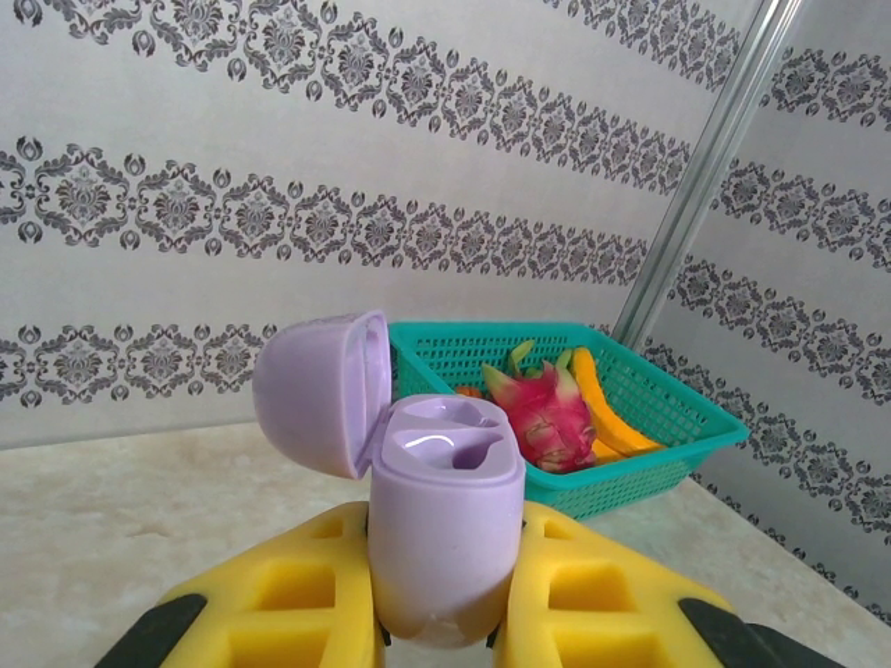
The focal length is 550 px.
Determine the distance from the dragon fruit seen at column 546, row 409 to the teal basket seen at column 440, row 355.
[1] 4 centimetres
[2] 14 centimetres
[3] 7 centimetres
[2] 14 centimetres
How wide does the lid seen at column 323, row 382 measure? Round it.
2 centimetres
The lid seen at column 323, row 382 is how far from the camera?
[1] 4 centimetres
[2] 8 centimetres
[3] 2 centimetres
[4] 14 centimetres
[2] 8 centimetres
